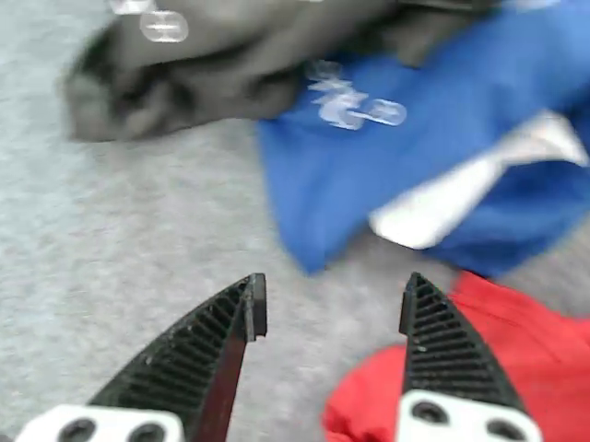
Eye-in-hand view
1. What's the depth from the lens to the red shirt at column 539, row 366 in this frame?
Close to 20.5 centimeters.
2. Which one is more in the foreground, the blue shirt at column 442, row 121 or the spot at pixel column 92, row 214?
The blue shirt at column 442, row 121 is nearer.
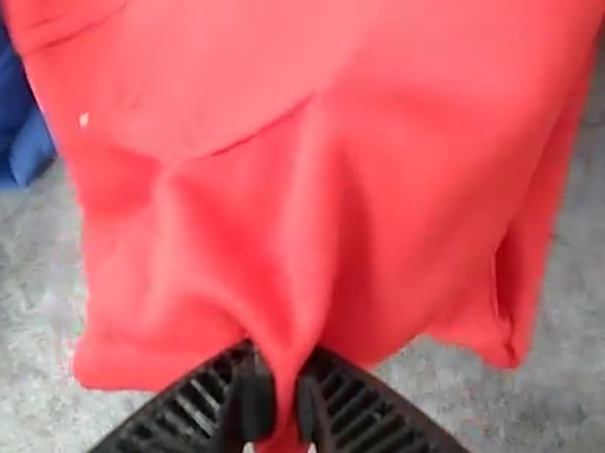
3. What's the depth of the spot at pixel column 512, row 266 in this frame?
Close to 18.5 centimeters.
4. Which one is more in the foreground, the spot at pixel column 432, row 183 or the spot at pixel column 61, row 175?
The spot at pixel column 432, row 183 is nearer.
